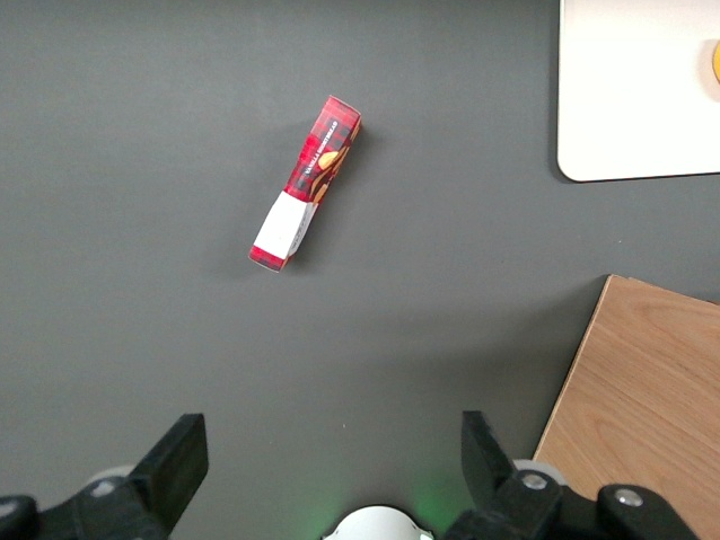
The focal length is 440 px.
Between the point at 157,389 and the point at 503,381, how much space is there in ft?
1.72

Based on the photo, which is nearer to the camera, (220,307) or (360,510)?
(220,307)

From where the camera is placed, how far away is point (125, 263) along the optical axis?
0.62m

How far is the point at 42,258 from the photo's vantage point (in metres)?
0.62

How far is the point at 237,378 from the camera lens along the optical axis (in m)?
0.66

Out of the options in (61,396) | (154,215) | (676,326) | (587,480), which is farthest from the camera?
(61,396)

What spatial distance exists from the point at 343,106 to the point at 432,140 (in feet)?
0.50

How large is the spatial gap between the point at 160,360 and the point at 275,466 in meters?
0.24

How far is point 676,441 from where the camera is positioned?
449mm

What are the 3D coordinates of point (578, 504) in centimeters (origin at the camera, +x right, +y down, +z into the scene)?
(5.1, 5.5, 10.1)

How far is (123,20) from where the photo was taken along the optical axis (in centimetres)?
56.5

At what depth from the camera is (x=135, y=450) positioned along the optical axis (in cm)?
67.6

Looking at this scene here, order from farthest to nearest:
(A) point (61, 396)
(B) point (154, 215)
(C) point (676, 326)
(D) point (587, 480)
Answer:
(A) point (61, 396), (B) point (154, 215), (D) point (587, 480), (C) point (676, 326)

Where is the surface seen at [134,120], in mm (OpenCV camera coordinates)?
(-301, -201, 587)

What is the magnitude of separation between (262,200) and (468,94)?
0.31 m

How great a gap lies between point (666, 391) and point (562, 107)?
377 mm

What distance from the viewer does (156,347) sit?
64.5 centimetres

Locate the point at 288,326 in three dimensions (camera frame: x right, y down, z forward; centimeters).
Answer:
(-10.5, 8.3, 64.2)

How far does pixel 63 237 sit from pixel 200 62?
30.9cm

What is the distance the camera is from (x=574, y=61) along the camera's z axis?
57.8cm

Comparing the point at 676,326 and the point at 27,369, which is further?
the point at 27,369

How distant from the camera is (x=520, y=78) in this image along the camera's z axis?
583 mm

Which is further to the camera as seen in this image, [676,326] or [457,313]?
[457,313]
